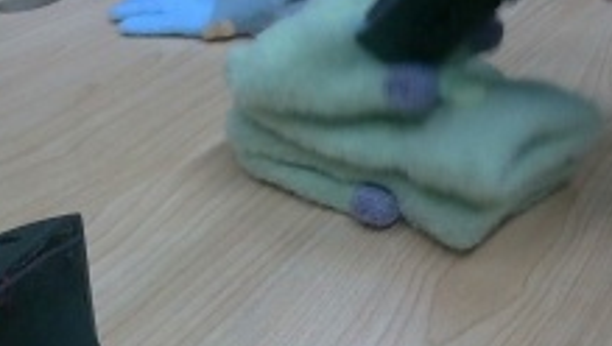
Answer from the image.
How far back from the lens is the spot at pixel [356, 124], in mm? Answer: About 197 millimetres.
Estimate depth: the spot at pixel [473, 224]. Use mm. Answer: Somewhere near 182 millimetres.
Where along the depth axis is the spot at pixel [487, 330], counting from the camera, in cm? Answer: I'd estimate 16.1 centimetres.
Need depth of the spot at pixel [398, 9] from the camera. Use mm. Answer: Roughly 179 millimetres from the viewpoint.
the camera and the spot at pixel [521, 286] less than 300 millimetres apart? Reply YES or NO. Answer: YES
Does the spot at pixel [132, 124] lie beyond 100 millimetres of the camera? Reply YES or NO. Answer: YES
